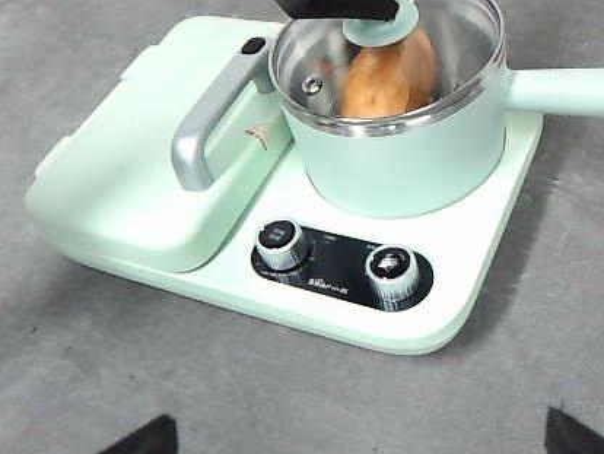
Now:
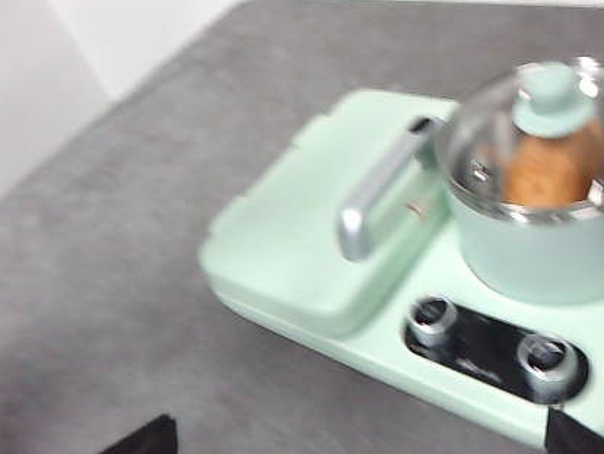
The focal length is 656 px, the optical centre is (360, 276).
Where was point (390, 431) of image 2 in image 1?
[249, 360]
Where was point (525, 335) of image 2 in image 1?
[371, 248]
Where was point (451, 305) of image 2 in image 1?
[298, 227]
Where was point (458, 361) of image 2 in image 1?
[309, 281]
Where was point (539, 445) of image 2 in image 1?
[390, 350]
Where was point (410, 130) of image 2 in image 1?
[244, 53]
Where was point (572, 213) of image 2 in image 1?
[405, 122]
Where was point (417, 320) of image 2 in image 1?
[266, 245]
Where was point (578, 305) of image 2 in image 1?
[419, 215]
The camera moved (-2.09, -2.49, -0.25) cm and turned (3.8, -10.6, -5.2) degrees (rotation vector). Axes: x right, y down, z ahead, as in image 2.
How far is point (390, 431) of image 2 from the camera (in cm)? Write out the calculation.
Match in image 1: (249, 360)
Lens distortion: small
With the camera's turn undone = (249, 360) rotated by (-3.8, 10.6, 5.2) degrees = (362, 398)
Shift in y = 398 - 431 = -33 px
Pixels from centre = 398 - 276 = 122 px
Depth = (focal length * move down - pixels from centre * move ahead) / shift = (656 * (-2.49) - 122 * (-0.25)) / (-33) = (-1633.44 - (-30.5)) / (-33) = -1602.94 / (-33) = 48.6 cm
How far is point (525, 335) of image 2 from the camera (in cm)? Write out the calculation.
Match in image 1: (371, 248)
Lens distortion: small
With the camera's turn undone = (371, 248) rotated by (-3.8, 10.6, 5.2) degrees = (495, 298)
Shift in y = 298 - 335 = -37 px
Pixels from centre = 298 - 276 = 22 px
Depth = (focal length * move down - pixels from centre * move ahead) / shift = (656 * (-2.49) - 22 * (-0.25)) / (-37) = (-1633.44 - (-5.5)) / (-37) = -1627.94 / (-37) = 44.0 cm
